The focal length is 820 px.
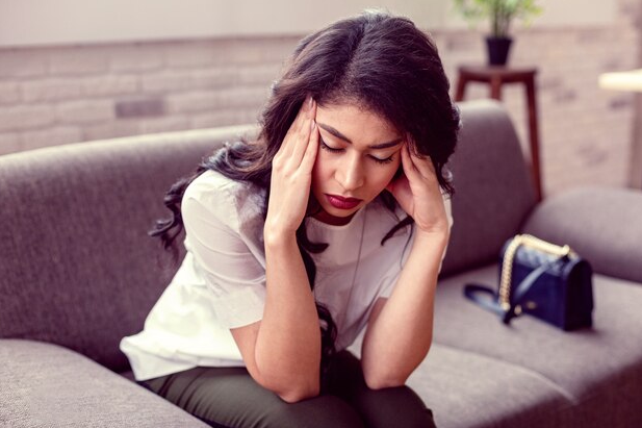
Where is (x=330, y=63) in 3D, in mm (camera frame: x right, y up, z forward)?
(14, 227, 1242)

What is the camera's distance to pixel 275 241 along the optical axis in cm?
128

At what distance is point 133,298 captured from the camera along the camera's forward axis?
5.56 feet

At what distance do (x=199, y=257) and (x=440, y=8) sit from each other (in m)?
2.33

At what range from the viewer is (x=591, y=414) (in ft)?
5.67

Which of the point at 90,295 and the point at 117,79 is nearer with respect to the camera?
the point at 90,295

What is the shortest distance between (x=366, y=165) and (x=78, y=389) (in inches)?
23.2

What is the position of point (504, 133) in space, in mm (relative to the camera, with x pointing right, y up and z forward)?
(539, 236, 2426)

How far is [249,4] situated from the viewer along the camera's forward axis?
2.78 metres

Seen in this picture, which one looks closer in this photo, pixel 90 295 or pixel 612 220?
pixel 90 295

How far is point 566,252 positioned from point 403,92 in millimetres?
941

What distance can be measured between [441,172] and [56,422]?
0.74 m

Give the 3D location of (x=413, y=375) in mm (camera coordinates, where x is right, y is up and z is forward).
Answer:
(189, -330, 1687)

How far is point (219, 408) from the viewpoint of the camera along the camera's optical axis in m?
1.35

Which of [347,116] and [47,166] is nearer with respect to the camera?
[347,116]

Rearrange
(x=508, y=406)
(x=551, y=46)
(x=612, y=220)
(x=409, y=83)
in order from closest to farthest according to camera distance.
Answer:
(x=409, y=83) < (x=508, y=406) < (x=612, y=220) < (x=551, y=46)

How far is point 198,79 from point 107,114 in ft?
1.13

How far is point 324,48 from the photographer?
1253 mm

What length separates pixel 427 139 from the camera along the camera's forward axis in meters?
1.28

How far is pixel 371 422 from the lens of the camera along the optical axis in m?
1.34

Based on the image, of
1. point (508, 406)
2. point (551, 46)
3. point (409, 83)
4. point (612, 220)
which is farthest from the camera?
point (551, 46)

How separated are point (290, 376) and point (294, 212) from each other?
0.26 m

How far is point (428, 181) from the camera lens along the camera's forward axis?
4.54 feet
